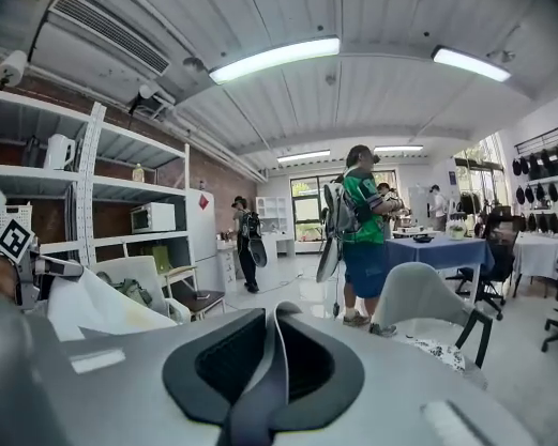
Operator: I'm wondering how far the white chair at (417,292) is from point (180,136). Use m. Round it.
Robot: About 3.1 m.
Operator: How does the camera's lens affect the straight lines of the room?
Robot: The wide-angle lens makes them look bent and curved, especially toward the edges.
Operator: Is point (180,136) farther from the camera than point (416,278), or is it the other way around?
Robot: Point (180,136).
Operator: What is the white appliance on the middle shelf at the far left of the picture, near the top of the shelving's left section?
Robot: It is a white electric kettle.
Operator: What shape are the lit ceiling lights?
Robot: Long, narrow rectangles
Operator: depth from camera for point (320,131)
Use m. Round it.
Robot: About 3.1 m.
